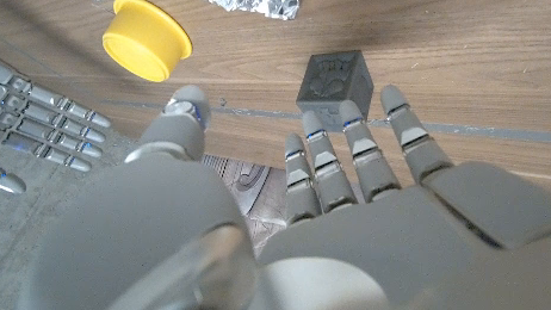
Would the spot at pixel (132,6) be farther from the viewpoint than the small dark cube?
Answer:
yes
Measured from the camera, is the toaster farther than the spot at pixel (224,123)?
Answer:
This image doesn't seem to have a toaster in it.
